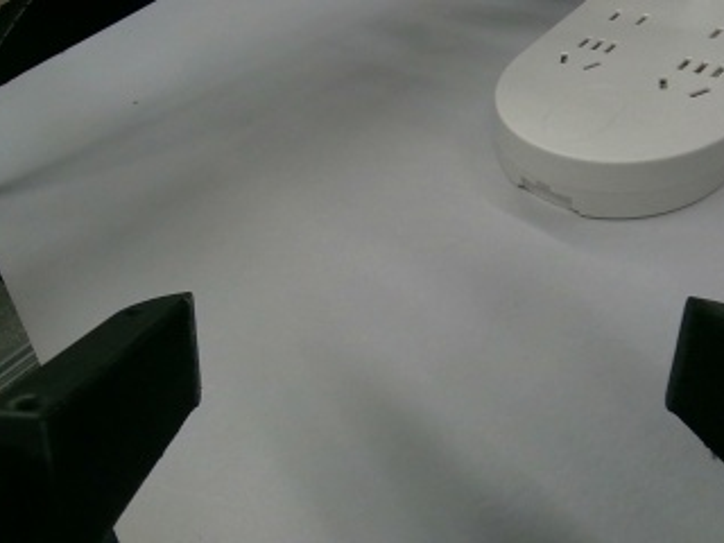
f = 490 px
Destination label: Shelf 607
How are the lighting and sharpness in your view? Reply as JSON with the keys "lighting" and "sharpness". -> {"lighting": "dim, with soft shadows", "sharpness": "slightly soft"}
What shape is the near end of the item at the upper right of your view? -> Its near end is rounded.
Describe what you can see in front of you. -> A pale, mostly empty surface fills the view, with soft shadows across it. At the upper right is part of a white power strip with groups of socket slots, and my two dark gripper fingers reach in from the left and right edges.
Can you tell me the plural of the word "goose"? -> The plural of "goose" is "geese".
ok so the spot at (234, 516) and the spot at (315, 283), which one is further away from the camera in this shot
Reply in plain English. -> Out of the spot at (234, 516) and the spot at (315, 283), the one further from the camera is the spot at (315, 283).
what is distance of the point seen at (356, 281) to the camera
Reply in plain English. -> Measured from the camera, the point seen at (356, 281) is 21.0 centimeters away.
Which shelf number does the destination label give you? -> The label gives shelf 607.
